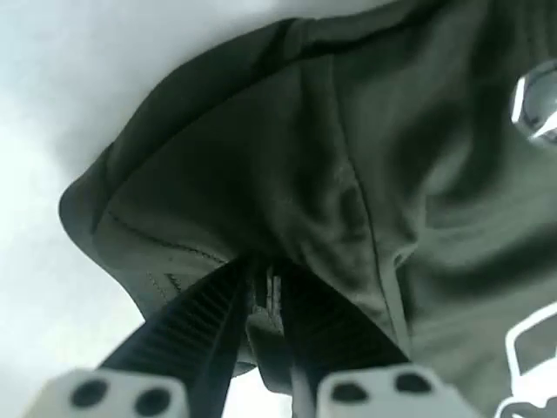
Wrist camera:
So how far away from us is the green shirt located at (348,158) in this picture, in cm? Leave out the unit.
12.4
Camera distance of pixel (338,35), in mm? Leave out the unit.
114
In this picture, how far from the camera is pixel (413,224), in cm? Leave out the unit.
13.1
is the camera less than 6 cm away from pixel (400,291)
Nope
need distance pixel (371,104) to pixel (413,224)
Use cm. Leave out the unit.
4.2
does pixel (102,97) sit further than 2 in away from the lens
Yep
